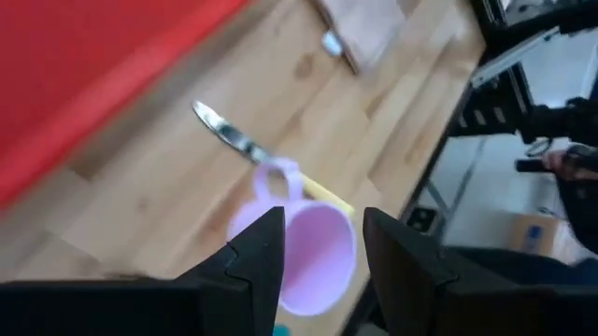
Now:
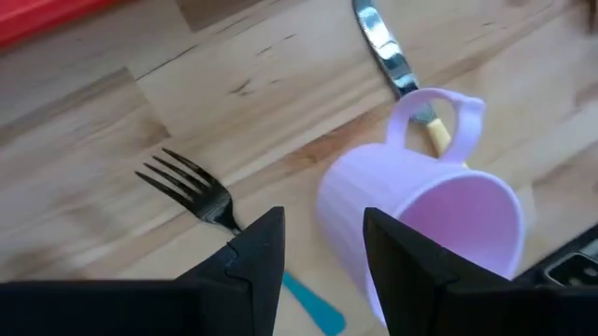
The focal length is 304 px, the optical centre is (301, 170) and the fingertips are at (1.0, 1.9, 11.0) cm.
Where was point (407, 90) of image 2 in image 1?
[260, 158]
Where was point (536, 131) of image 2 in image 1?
[354, 143]
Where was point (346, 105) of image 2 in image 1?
[222, 183]
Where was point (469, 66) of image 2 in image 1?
[293, 124]
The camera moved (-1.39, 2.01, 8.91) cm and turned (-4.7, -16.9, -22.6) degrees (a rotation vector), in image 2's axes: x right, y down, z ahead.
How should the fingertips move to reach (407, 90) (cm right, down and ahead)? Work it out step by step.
In image 1: (260, 158)
Lens distortion: small
Without the rotation = (260, 158) rotated by (4.7, 16.9, 22.6) degrees = (361, 136)
Shift in x = 361 - 407 = -46 px
Pixels from centre = 361 - 301 = 60 px
Depth = (focal length × move right - pixels from centre × move ahead) / shift = (304 × (-1.39) - 60 × 8.91) / (-46) = (-422.56 - 534.6) / (-46) = -957.16 / (-46) = 20.8 cm
Right of the camera = (x - centre x) × depth / focal length = (407 - 301) × 20.8 / 304 = 7.3 cm
Down from the camera = (y - centre y) × depth / focal length = (90 - 170) × 20.8 / 304 = -5.5 cm
From the fingertips = (right, down, depth) - fingertips = (7.3, -5.5, 20.8) - (1.0, 1.9, 11.0) = (6.3, -7.4, 9.8) cm
Between the fingers? no
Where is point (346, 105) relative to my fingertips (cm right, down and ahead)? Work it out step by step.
In image 1: (222, 183)
Lens distortion: small
Without the rotation = (222, 183) rotated by (4.7, 16.9, 22.6) degrees = (317, 145)
Shift in y = 145 - 105 = 40 px
Pixels from centre = 145 - 170 = -25 px
Depth = (focal length × move down - pixels from centre × move ahead) / shift = (304 × 2.01 - (-25) × 8.91) / 40 = (611.04 - (-222.75)) / 40 = 833.79 / 40 = 20.8 cm
Right of the camera = (x - centre x) × depth / focal length = (346 - 301) × 20.8 / 304 = 3.1 cm
Down from the camera = (y - centre y) × depth / focal length = (105 - 170) × 20.8 / 304 = -4.4 cm
From the fingertips = (right, down, depth) - fingertips = (3.1, -4.4, 20.8) - (1.0, 1.9, 11.0) = (2.1, -6.3, 9.8) cm
Between the fingers? no
